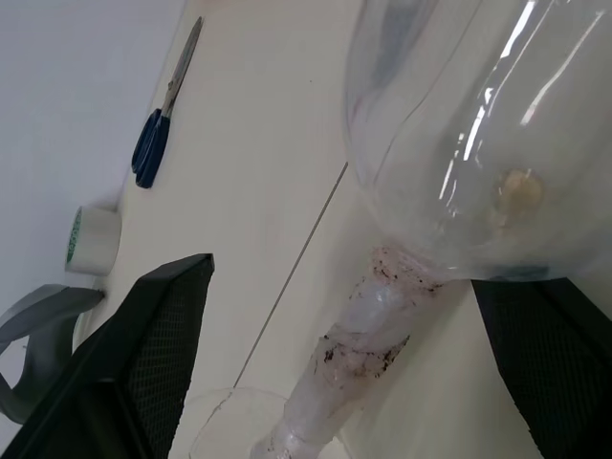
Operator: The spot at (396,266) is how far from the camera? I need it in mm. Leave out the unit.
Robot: 93
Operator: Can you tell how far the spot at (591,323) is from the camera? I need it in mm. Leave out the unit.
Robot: 61
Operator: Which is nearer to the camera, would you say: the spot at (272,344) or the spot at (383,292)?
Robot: spot at (383,292)
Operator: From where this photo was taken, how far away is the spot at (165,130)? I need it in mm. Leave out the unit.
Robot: 441
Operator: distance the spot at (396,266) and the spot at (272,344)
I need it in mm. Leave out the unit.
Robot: 106
